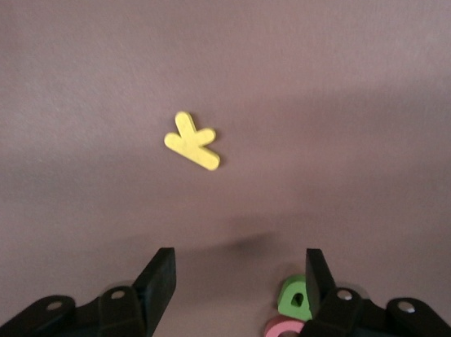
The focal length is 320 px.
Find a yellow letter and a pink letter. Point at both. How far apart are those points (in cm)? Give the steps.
Yellow letter: at (192, 141), depth ≈ 17.9 cm
Pink letter: at (279, 331), depth ≈ 19.8 cm
Gap across the image ≈ 12.9 cm
Depth gap = 19.8 - 17.9 = 1.9 cm
Straight-line distance = √(gap across the image² + depth gap²) = √(12.9² + 1.9²) = 13.0 cm
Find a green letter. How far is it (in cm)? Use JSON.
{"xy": [295, 298], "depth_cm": 19.9}
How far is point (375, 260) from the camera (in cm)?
20.0
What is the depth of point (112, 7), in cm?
17.4
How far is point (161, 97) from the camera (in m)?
0.182
